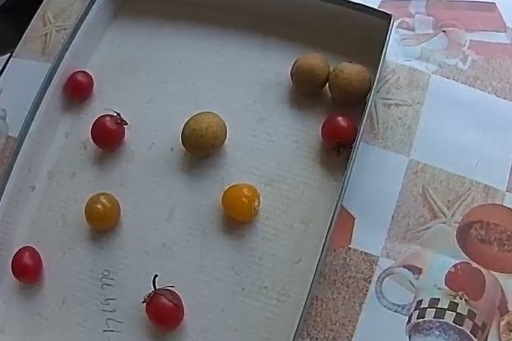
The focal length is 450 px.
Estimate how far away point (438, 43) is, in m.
0.28
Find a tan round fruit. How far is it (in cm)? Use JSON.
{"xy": [202, 135], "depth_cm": 25.3}
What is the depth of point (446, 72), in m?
0.28
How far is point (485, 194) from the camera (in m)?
0.27
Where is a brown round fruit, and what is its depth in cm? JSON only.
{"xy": [350, 82], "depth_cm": 25.5}
